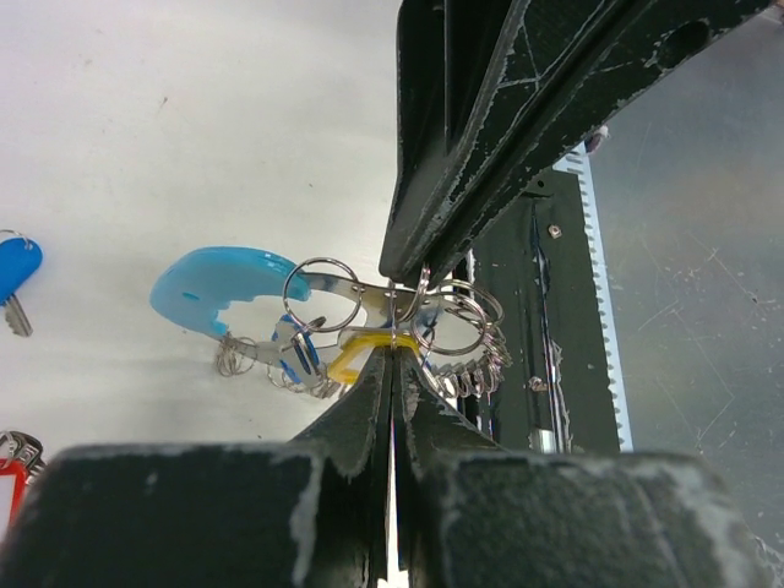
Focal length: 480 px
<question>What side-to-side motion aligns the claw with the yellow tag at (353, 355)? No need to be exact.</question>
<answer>1 centimeter to the left</answer>
